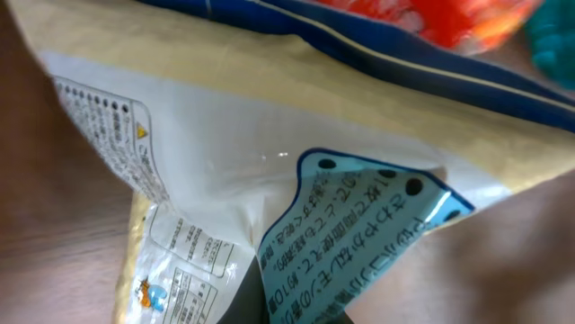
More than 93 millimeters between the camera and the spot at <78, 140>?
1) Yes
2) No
1) Yes
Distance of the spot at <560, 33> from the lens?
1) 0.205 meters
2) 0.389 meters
1) 0.205 meters
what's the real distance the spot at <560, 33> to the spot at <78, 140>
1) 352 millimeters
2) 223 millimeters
1) 352 millimeters
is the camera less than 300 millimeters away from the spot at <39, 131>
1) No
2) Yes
2) Yes
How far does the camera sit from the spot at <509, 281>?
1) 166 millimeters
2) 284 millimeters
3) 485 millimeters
2) 284 millimeters
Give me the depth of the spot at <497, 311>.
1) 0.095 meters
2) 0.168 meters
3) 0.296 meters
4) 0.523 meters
3) 0.296 meters
